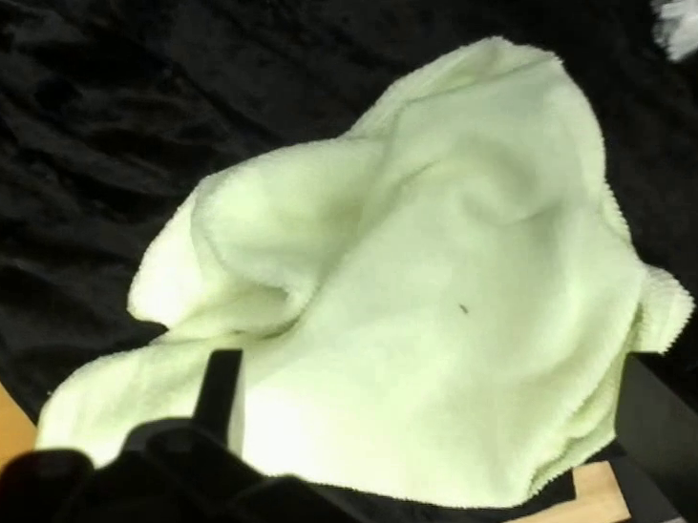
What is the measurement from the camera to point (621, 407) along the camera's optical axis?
0.163m

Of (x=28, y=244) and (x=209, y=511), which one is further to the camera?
(x=28, y=244)

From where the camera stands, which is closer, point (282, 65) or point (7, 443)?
point (282, 65)

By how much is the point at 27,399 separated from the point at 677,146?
27.9 centimetres

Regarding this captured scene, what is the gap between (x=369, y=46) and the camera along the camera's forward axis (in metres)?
0.248

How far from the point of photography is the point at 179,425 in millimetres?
117

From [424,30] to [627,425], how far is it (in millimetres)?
149

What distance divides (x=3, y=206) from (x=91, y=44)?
7.2cm

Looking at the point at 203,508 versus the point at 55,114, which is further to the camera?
the point at 55,114

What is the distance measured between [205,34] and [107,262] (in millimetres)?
96

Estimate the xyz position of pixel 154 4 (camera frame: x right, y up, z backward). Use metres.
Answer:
(-0.068, 0.090, -0.242)

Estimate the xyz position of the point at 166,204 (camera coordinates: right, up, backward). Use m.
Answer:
(-0.070, 0.022, -0.264)

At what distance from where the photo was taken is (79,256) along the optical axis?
0.270 meters

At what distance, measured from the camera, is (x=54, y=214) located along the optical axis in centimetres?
26.4

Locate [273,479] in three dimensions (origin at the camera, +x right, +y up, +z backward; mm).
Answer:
(-11, -31, -97)

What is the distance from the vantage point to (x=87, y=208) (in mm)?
264

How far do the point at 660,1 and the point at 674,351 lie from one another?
0.420 feet

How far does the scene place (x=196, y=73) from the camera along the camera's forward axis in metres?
0.250

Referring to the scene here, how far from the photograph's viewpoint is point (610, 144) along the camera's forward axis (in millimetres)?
258

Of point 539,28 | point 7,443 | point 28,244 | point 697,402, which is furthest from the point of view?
point 7,443

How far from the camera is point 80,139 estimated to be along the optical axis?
255 mm

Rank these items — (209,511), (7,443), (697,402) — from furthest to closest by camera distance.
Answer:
(7,443)
(697,402)
(209,511)
